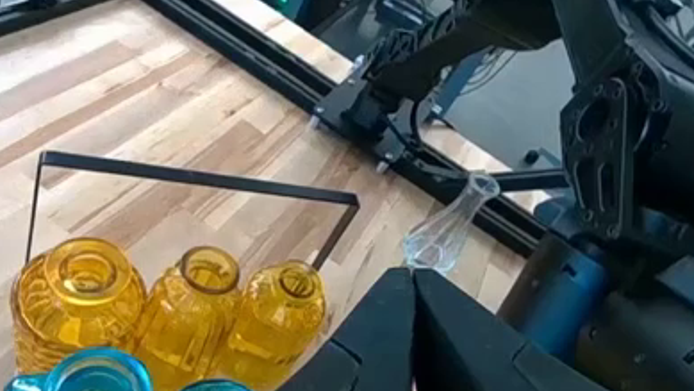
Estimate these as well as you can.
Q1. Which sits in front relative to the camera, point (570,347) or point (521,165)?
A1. Point (570,347).

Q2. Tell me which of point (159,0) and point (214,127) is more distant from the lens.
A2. Point (159,0).

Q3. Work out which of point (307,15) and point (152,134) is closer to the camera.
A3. Point (152,134).

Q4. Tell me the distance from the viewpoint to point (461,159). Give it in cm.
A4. 85.7 centimetres.

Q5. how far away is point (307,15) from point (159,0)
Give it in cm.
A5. 135.0 centimetres.

